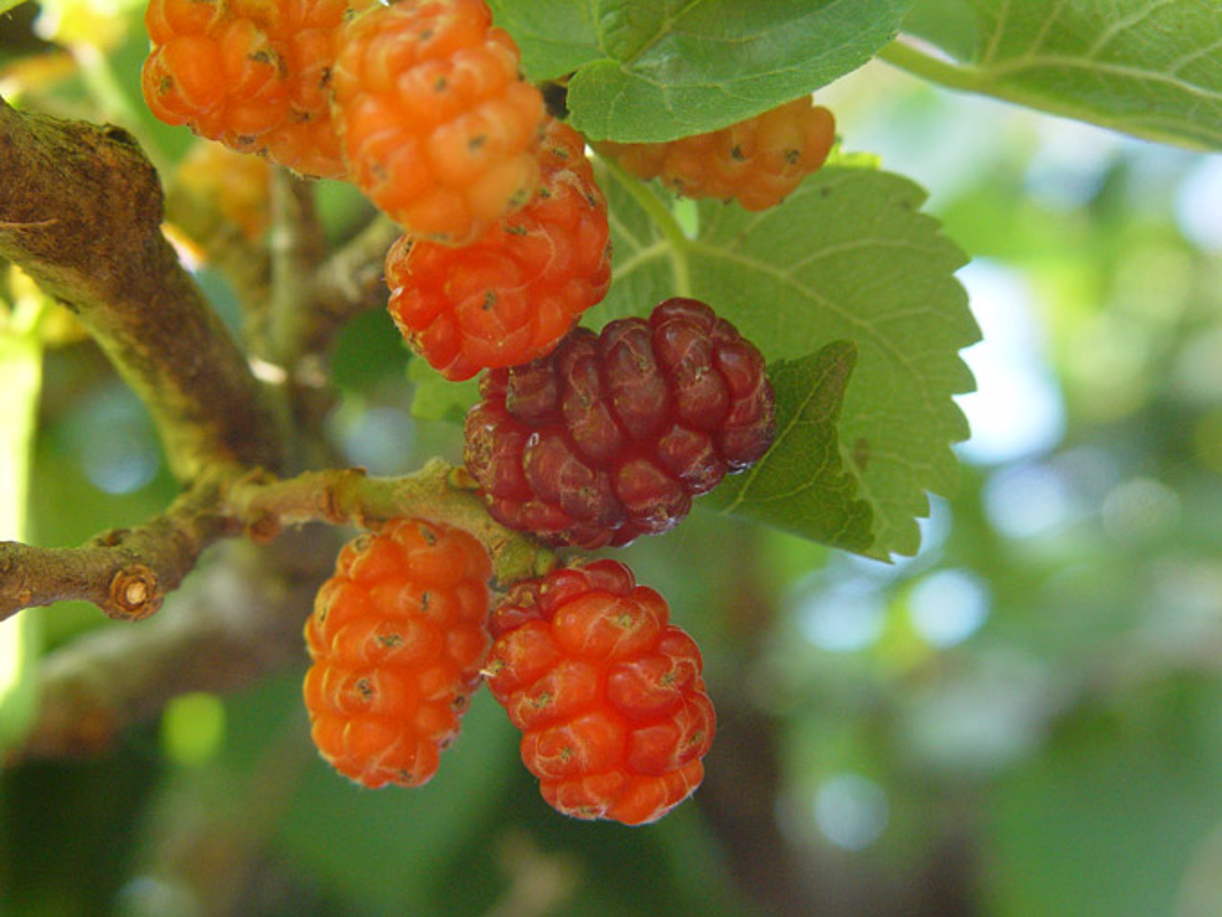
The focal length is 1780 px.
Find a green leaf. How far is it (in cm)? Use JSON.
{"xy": [818, 302], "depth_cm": 15.4}
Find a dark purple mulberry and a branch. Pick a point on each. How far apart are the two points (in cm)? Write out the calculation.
Dark purple mulberry: at (620, 428), depth ≈ 12.8 cm
Branch: at (387, 506), depth ≈ 13.6 cm
Difference across the image ≈ 1.9 cm
Depth difference = 13.6 - 12.8 = 0.8 cm
Straight-line distance = √(difference across the image² + depth difference²) = √(1.9² + 0.8²) = 2.1 cm
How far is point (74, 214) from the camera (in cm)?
12.8
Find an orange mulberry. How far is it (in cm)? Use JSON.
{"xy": [398, 649], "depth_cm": 13.0}
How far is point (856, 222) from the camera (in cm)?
15.3
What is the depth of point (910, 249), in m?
0.15
